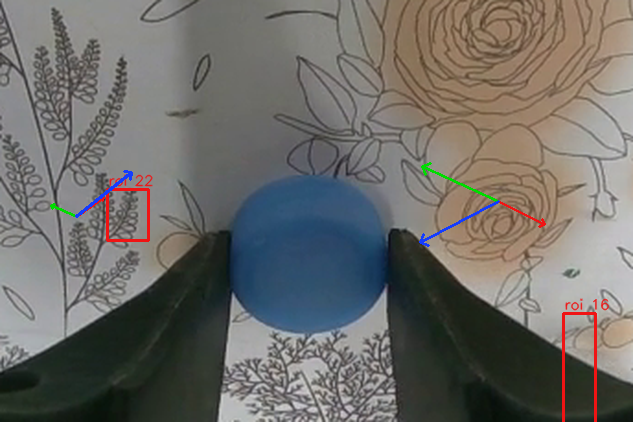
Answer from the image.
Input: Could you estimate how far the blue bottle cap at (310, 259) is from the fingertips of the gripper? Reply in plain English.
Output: Straight-line range from the fingertips to the blue bottle cap at (310, 259): 0.012 m.
